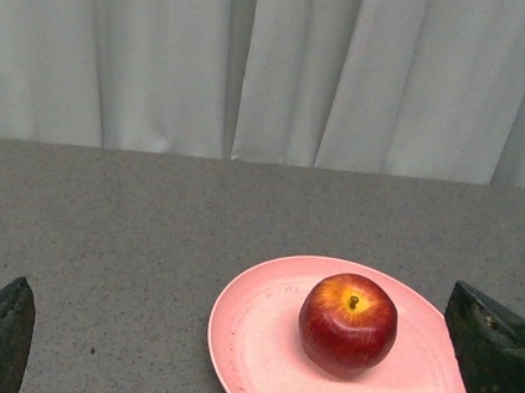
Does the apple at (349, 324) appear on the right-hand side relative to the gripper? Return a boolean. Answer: True
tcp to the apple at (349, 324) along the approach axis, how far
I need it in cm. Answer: 21.1
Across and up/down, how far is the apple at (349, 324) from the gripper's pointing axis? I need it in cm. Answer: right 11.5 / down 20.8
